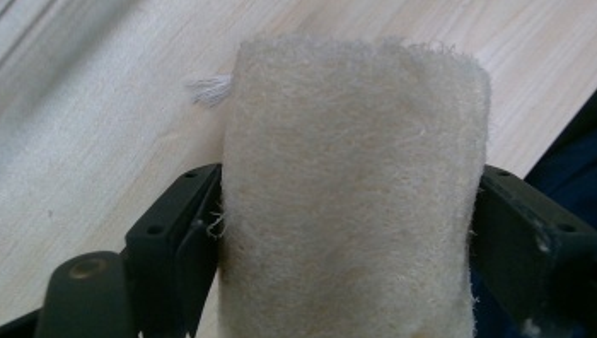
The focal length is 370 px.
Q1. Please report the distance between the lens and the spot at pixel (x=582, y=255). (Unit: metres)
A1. roughly 0.064 metres

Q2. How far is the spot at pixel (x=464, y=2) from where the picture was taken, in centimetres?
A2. roughly 15.4 centimetres

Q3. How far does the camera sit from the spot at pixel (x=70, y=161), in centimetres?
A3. roughly 13.0 centimetres

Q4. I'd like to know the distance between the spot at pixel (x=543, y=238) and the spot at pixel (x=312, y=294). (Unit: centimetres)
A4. roughly 4.5 centimetres

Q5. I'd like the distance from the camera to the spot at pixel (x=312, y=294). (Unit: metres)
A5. roughly 0.075 metres

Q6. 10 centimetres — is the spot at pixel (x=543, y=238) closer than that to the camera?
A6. yes

